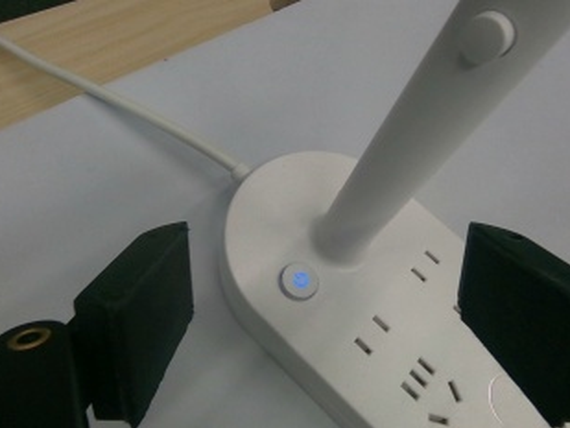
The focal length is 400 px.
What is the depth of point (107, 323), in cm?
6.4
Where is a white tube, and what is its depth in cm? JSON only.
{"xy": [500, 32], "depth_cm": 7.6}
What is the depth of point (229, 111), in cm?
23.7
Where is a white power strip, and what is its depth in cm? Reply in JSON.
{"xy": [371, 344], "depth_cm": 15.9}
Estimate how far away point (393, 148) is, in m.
0.112
